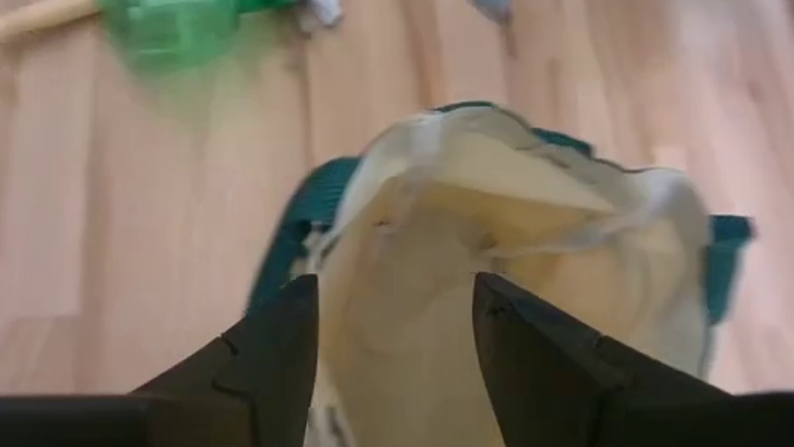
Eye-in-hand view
Would a rightward sideways sweep of the gripper, in the camera's view, be the direction that could clip the wooden handle at (44, 15)? Answer: no
If air were blown at the wooden handle at (44, 15) from the outside inward toward the photo's middle, which way would the wooden handle at (44, 15) be pushed, left or right? Answer: right
